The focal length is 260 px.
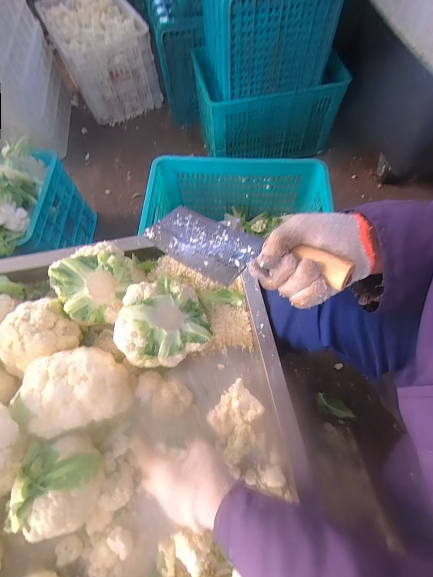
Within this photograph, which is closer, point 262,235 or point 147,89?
point 262,235

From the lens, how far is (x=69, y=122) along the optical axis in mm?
1207

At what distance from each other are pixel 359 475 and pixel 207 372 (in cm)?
52.2

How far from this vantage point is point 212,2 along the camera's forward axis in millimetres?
761

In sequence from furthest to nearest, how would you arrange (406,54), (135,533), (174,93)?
(174,93) > (406,54) > (135,533)

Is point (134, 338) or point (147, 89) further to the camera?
point (147, 89)

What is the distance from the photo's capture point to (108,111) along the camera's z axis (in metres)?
1.221

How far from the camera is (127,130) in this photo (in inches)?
47.75

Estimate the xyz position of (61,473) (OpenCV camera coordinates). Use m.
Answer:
(-0.218, 0.264, 0.362)

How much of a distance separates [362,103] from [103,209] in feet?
3.593

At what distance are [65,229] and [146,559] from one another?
86.5 centimetres

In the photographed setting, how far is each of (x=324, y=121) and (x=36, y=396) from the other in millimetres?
1333

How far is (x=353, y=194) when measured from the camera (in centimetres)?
118.1

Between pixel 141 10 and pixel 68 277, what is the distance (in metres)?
1.617

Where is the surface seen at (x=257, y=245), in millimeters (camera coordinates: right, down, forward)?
(50, -49, 317)

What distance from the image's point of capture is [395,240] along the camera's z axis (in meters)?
0.274

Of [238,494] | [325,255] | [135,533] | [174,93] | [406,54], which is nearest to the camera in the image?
[325,255]

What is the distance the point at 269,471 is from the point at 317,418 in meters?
0.373

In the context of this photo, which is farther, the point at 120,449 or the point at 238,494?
the point at 120,449

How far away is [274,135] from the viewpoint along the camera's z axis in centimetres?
110.2

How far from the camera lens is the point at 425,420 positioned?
0.668 ft

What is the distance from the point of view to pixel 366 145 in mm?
1198

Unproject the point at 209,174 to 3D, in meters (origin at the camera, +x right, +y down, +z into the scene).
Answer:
(-0.019, -0.345, 0.852)
